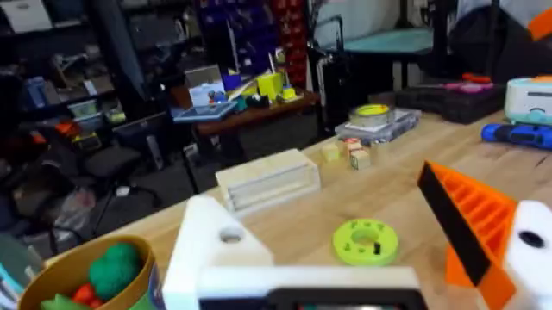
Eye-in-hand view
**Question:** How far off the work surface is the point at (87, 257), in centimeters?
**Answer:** 8.9 cm.

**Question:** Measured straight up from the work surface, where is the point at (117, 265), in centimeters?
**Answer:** 9.5 cm.

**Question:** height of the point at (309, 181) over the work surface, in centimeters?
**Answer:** 2.0 cm.

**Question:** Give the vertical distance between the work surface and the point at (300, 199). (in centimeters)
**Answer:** 0.0 cm.

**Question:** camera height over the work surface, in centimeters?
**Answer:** 32.2 cm.

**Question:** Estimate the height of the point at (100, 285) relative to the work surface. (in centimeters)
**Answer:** 8.4 cm.

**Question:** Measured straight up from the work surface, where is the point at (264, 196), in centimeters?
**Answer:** 1.7 cm.

